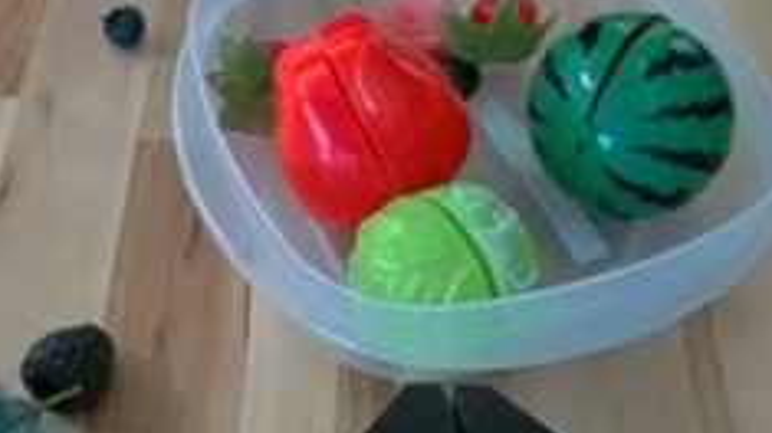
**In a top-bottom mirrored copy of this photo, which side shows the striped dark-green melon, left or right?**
Right

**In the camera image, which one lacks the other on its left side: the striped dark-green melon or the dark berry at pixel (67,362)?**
The dark berry

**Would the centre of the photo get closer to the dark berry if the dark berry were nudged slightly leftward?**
No

